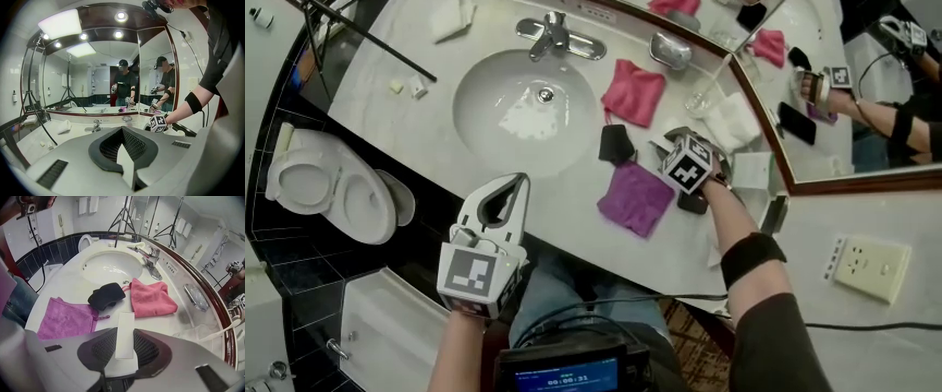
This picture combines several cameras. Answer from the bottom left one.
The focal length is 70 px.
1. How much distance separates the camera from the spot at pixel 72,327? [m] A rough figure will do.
0.12 m.
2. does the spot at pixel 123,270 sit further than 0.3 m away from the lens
Yes.
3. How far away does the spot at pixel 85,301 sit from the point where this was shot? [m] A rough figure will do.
0.18 m.
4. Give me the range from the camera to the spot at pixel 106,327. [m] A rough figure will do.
0.15 m.
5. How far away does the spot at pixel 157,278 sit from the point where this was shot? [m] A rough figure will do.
0.30 m.
